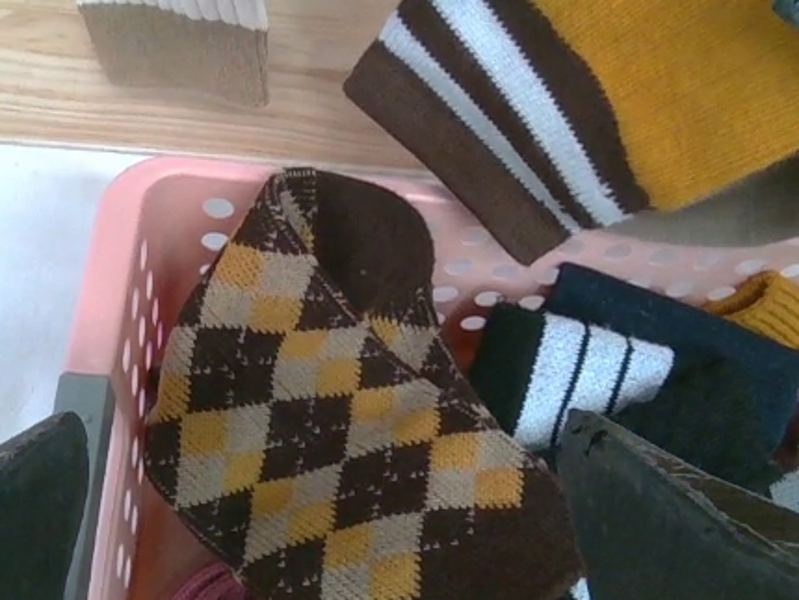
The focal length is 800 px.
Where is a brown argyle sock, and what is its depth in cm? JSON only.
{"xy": [339, 448], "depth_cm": 22.4}
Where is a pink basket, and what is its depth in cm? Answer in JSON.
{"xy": [155, 300], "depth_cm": 23.2}
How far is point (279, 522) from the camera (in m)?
0.210
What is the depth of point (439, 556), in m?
0.195
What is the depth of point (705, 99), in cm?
14.5
